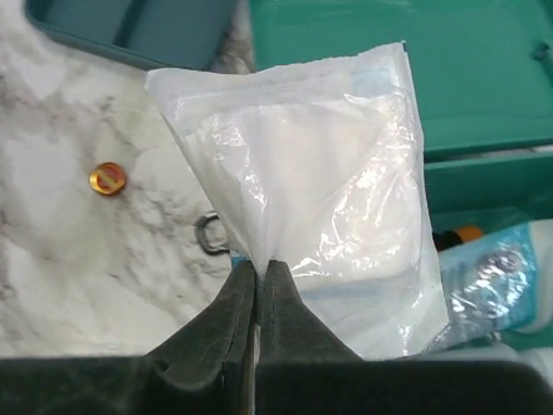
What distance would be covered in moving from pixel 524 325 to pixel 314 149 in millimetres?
259

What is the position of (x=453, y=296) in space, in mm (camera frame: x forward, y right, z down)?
(315, 114, 57)

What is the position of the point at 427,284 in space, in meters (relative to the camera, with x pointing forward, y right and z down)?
(0.156, 0.048, 0.025)

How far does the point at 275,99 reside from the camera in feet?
0.474

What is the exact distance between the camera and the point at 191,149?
14.3 centimetres

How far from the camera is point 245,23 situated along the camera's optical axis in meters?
0.417

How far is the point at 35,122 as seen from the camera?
39.3 cm

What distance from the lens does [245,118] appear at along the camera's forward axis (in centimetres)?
14.2

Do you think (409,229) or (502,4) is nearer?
(409,229)

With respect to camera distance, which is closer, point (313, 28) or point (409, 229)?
point (409, 229)

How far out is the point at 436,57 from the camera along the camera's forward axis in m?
0.331

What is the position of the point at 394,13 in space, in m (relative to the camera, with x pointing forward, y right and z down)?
(0.346, 0.083, -0.137)

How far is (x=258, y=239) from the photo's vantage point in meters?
0.139

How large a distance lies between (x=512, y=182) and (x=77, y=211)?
30.7 centimetres

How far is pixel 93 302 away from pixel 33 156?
12.5 centimetres

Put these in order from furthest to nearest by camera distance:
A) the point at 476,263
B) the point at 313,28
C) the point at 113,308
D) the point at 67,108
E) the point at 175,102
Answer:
the point at 67,108
the point at 113,308
the point at 313,28
the point at 476,263
the point at 175,102

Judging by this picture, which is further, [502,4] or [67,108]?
[67,108]

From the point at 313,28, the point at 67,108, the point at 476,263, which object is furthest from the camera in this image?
the point at 67,108

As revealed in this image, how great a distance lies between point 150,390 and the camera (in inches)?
1.52

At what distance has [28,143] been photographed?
1.275ft

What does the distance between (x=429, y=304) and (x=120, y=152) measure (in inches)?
11.72

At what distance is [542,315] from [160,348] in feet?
1.041

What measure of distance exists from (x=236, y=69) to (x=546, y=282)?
280mm
